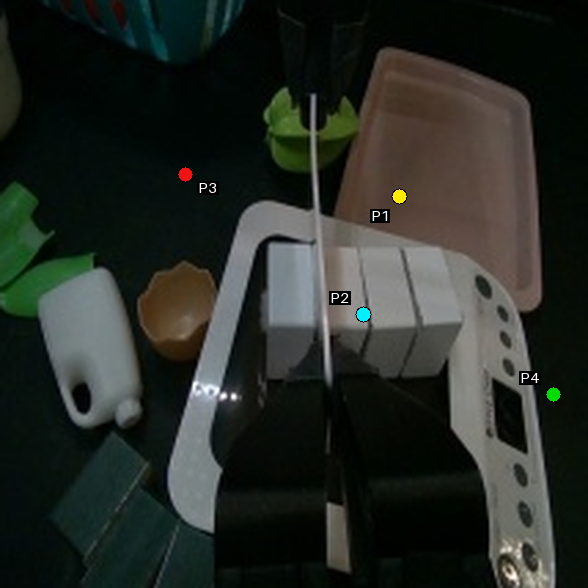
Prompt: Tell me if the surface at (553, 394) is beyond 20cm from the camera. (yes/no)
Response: yes

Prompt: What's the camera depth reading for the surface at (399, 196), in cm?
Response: 35.4cm

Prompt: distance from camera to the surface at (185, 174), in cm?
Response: 34.1cm

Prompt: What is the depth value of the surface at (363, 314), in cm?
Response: 19.9cm

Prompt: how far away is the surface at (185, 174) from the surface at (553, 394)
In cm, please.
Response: 29.0cm

